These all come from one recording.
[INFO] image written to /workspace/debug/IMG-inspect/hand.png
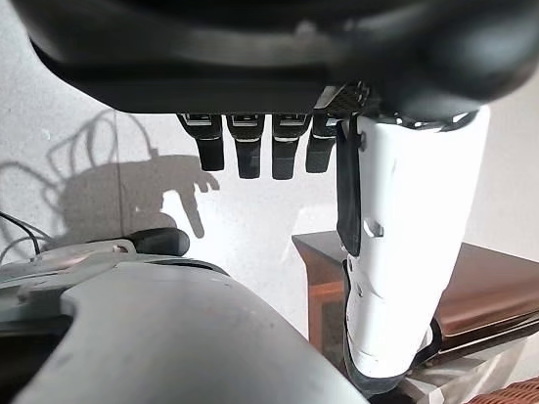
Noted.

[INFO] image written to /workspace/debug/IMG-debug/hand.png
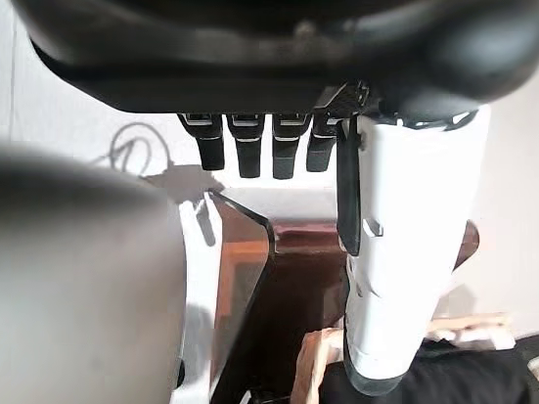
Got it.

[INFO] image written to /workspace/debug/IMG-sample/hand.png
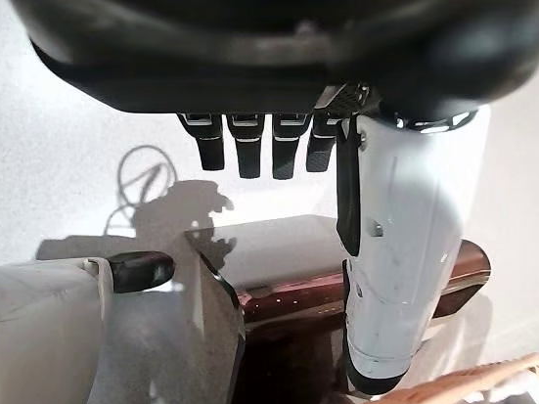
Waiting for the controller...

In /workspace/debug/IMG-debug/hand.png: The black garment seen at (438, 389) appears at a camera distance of 0.258 metres.
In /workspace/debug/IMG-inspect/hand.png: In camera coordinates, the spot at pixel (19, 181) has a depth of 0.600 metres.
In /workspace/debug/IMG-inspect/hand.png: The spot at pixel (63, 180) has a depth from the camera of 0.624 metres.
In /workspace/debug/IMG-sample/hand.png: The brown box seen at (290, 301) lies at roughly 0.238 metres from the camera.
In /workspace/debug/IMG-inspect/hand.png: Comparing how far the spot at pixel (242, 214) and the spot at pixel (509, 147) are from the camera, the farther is the spot at pixel (509, 147).
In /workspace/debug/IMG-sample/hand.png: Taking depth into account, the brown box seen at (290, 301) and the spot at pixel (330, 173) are 0.465 metres apart.
